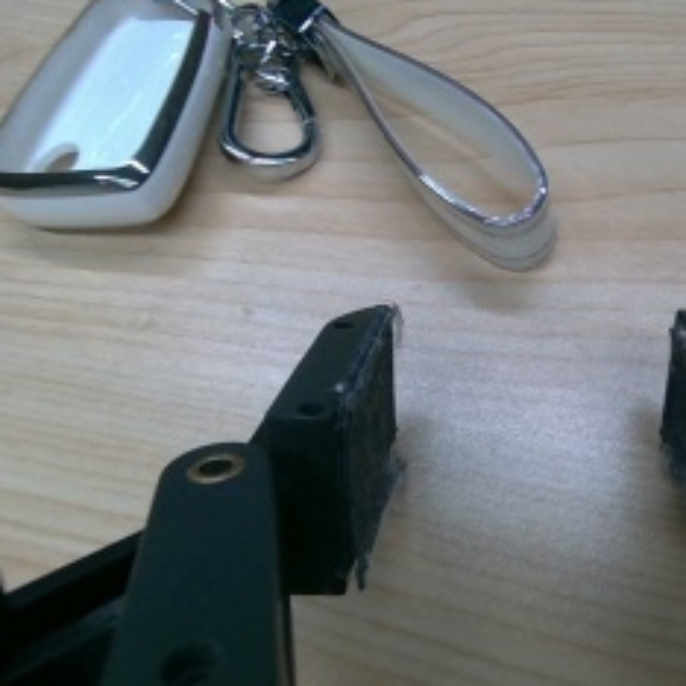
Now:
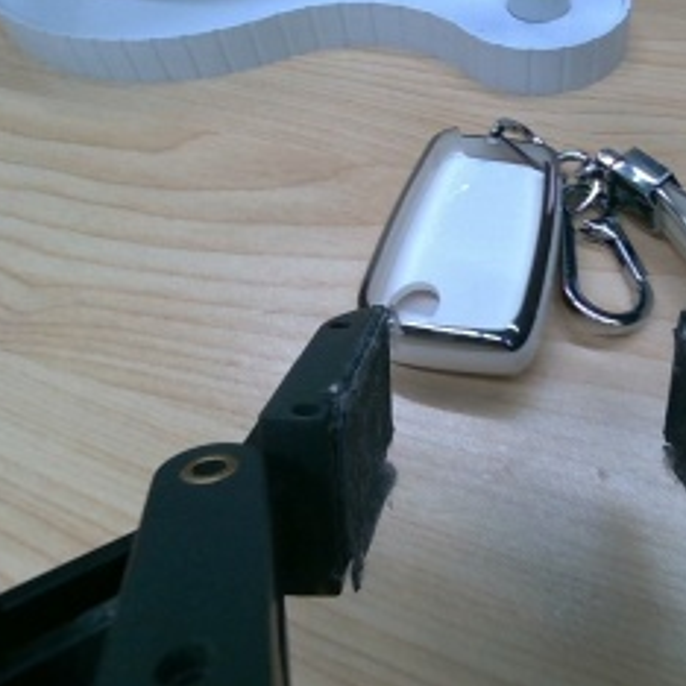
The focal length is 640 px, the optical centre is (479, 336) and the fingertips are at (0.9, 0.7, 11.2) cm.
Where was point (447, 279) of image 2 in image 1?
[87, 136]
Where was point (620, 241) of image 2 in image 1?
[293, 90]
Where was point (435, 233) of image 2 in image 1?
[83, 93]
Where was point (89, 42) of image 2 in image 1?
out of view
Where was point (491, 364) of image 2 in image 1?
[123, 215]
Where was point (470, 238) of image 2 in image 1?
[118, 94]
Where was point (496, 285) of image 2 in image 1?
[130, 132]
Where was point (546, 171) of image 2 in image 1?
[202, 21]
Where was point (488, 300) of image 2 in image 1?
[121, 148]
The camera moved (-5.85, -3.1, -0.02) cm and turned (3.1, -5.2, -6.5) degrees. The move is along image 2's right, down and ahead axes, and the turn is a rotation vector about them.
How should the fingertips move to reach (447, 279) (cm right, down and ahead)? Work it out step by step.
Match in image 1: (87, 136)
Lens distortion: small
With the camera's turn undone = (87, 136) rotated by (-3.1, 5.2, 6.5) degrees = (189, 145)
Shift in x = 189 - 447 = -258 px
Pixels from centre = 189 - 479 = -290 px
Depth = (focal length * move right - pixels from centre * move ahead) / shift = (640 * (-5.85) - (-290) * (-0.02)) / (-258) = (-3744 - 5.8) / (-258) = -3749.8 / (-258) = 14.5 cm
Right of the camera = (x - centre x) * depth / focal length = (447 - 479) * 14.5 / 640 = -0.7 cm
Down from the camera = (y - centre y) * depth / focal length = (279 - 336) * 14.5 / 640 = -1.3 cm
From the fingertips = (right, down, depth) - fingertips = (-0.7, -1.3, 14.5) - (0.9, 0.7, 11.2) = (-1.6, -2.0, 3.3) cm
Between the fingers? no
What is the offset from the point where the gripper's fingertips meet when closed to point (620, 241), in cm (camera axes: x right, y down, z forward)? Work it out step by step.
Match in image 1: (293, 90)
Lens distortion: small
With the camera's turn undone = (293, 90) rotated by (-3.1, 5.2, 6.5) degrees = (383, 118)
Shift in x = 383 - 620 = -237 px
Pixels from centre = 383 - 479 = -96 px
Depth = (focal length * move right - pixels from centre * move ahead) / shift = (640 * (-5.85) - (-96) * (-0.02)) / (-237) = (-3744 - 1.92) / (-237) = -3745.92 / (-237) = 15.8 cm
Right of the camera = (x - centre x) * depth / focal length = (620 - 479) * 15.8 / 640 = 3.5 cm
Down from the camera = (y - centre y) * depth / focal length = (241 - 336) * 15.8 / 640 = -2.3 cm
From the fingertips = (right, down, depth) - fingertips = (3.5, -2.3, 15.8) - (0.9, 0.7, 11.2) = (2.6, -3.0, 4.6) cm
Between the fingers? no
